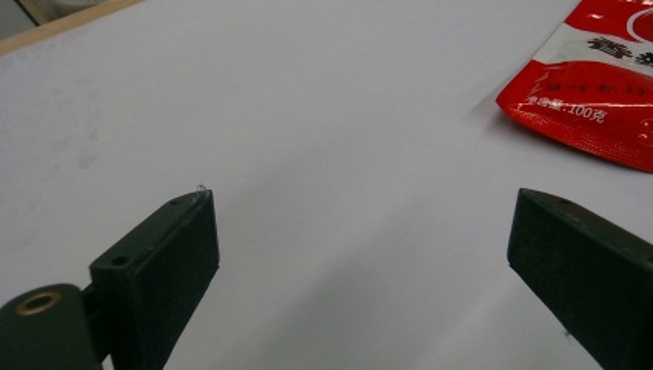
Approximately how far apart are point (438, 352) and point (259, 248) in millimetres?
89

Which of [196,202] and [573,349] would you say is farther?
[573,349]

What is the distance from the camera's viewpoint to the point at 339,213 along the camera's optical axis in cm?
16.9

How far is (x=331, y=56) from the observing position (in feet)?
0.806

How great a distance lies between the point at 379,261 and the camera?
0.153m

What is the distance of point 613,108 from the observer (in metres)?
0.164

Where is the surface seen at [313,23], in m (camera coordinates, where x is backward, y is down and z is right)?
(-0.274, -0.132, -0.010)

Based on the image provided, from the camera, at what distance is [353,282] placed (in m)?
0.148

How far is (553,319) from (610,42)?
0.642 feet

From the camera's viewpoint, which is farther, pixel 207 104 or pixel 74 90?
pixel 74 90

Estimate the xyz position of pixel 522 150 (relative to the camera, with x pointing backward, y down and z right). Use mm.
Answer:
(-181, -18, 108)

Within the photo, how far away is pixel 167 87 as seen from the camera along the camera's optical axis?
243 millimetres

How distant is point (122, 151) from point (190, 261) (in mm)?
166

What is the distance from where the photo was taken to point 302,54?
0.251 meters

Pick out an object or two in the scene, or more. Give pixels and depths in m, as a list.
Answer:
- red packet [593, 85]: 0.176 m

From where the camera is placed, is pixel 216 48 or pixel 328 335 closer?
pixel 328 335

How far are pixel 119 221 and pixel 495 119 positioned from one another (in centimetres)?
22.0

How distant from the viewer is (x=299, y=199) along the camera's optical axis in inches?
6.93
